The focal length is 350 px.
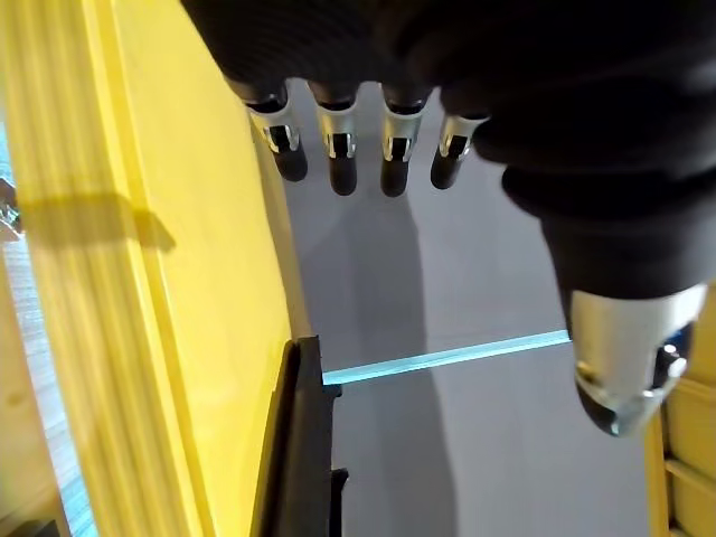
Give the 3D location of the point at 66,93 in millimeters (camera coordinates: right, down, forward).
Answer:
(-114, -74, 132)

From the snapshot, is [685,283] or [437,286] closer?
[685,283]

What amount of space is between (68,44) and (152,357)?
12.4 centimetres

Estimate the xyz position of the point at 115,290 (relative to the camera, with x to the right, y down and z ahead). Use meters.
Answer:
(-0.099, 0.001, 0.139)

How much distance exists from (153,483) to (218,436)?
1.43 inches

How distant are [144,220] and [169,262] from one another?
2.1 cm

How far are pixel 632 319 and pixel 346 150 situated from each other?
12.2cm

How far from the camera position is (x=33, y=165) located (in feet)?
0.436

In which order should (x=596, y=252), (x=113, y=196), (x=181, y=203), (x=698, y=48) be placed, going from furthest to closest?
(x=181, y=203) > (x=113, y=196) > (x=596, y=252) > (x=698, y=48)

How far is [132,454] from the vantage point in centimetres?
14.6

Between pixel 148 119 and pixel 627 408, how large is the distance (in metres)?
0.207

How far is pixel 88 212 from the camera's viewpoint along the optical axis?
0.446 ft

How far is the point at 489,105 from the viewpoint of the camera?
2.27 inches

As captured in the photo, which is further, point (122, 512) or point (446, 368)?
point (446, 368)

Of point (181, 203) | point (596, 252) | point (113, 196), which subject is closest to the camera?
point (596, 252)

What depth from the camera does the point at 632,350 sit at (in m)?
0.072

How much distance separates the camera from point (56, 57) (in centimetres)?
13.0

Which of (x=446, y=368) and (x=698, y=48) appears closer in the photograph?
(x=698, y=48)

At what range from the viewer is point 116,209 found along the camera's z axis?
137 millimetres

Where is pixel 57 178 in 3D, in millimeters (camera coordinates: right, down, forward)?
(-119, -42, 134)

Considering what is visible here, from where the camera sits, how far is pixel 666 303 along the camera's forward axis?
62mm

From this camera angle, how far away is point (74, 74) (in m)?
0.131

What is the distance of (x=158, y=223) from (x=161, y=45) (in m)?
0.109
